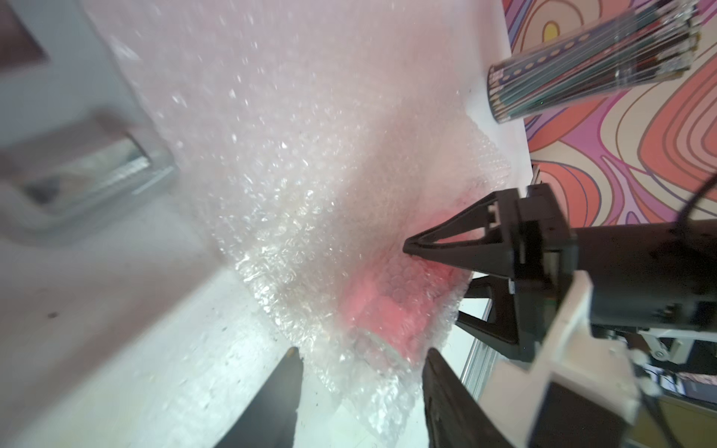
1. Can you tell me whether the spot at pixel (180,179) or the spot at pixel (394,17) is closer to the camera? Use a full sentence.
Out of the spot at pixel (180,179) and the spot at pixel (394,17), closest to the camera is the spot at pixel (180,179).
2. Can you tell me whether the spot at pixel (528,179) or the spot at pixel (284,28) is closer to the camera? Use a full sentence.
Out of the spot at pixel (528,179) and the spot at pixel (284,28), closest to the camera is the spot at pixel (284,28).
3. Can you tell me whether the spot at pixel (550,211) or the spot at pixel (477,410) is closer to the camera? Use a full sentence.
Out of the spot at pixel (550,211) and the spot at pixel (477,410), closest to the camera is the spot at pixel (477,410).
